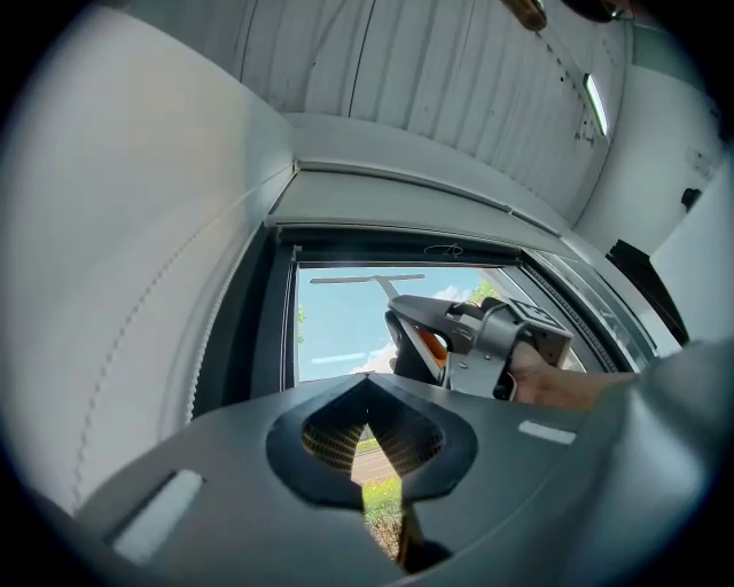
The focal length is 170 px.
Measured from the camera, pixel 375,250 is 35.5 cm away.
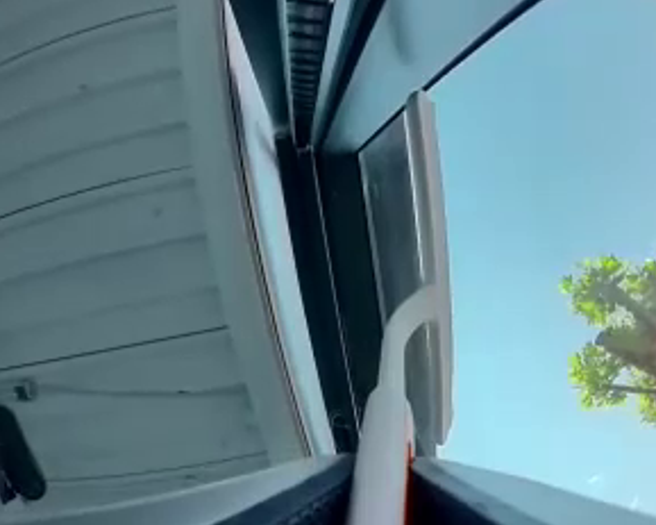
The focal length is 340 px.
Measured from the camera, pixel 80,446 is 152.6 cm away.
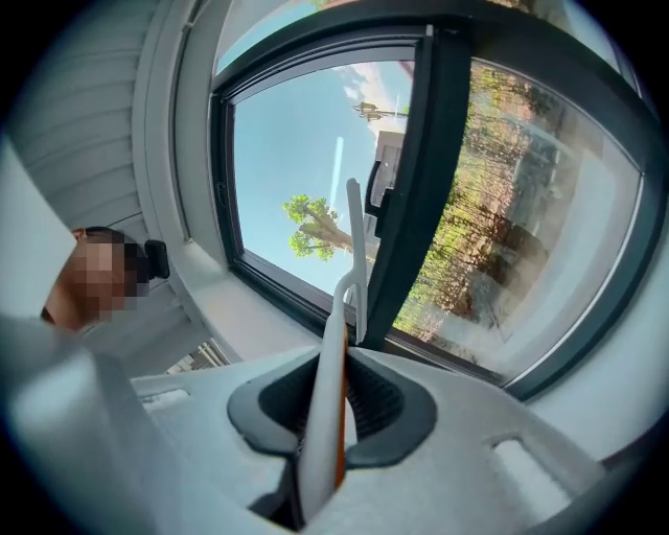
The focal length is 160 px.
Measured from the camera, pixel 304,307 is 57.6 cm away.
